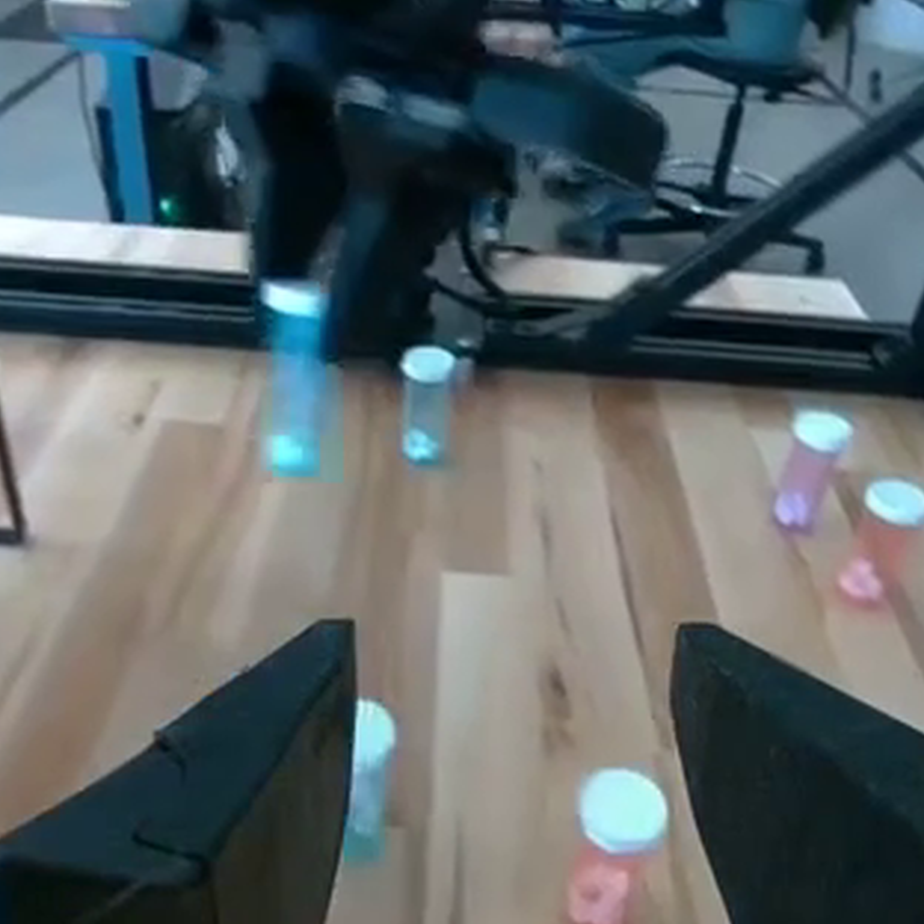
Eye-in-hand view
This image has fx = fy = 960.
Input: How far should the jaws open to grab the white cap at pixel (620, 804), in cm? Answer in a sentence.
Output: For the white cap at pixel (620, 804), the width is 2.7 cm.
Input: Which is farther away in this picture, the white cap at pixel (620, 804) or the pink bottle at pixel (824, 433)? Answer in a sentence.
Output: Out of the white cap at pixel (620, 804) and the pink bottle at pixel (824, 433), the one further from the camera is the pink bottle.
